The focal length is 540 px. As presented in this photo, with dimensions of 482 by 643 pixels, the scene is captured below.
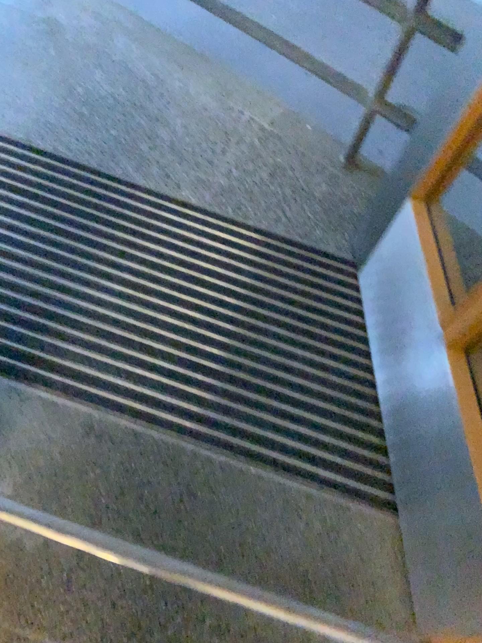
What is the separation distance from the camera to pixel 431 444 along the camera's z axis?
1.02m

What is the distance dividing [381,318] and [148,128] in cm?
91

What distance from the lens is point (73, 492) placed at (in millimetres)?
1075

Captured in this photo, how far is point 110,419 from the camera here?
1.16 metres

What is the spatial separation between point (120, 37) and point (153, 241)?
87 centimetres

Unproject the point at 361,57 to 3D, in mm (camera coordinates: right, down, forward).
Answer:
(825, -1746, 3635)

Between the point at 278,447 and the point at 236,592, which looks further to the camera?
the point at 278,447

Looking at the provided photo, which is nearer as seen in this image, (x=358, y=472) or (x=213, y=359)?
(x=358, y=472)

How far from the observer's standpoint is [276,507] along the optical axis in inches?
44.5

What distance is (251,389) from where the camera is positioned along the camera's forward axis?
126 centimetres

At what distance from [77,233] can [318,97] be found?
7.90 feet

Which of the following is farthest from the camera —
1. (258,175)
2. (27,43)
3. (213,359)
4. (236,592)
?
(27,43)

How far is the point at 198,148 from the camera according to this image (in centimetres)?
163

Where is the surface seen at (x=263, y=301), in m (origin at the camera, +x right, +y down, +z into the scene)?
(0.06, -0.04, 1.39)

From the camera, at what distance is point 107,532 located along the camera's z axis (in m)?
1.05

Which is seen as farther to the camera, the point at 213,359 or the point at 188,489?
the point at 213,359

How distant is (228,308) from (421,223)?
0.50 m

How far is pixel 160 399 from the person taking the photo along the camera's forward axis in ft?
3.94

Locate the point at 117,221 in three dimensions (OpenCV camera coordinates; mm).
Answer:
(-327, -252, 1435)

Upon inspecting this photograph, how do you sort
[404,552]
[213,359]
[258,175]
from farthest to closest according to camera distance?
[258,175]
[213,359]
[404,552]

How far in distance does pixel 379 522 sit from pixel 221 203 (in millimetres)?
924

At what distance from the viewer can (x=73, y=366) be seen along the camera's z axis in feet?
3.96

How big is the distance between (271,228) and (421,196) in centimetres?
47
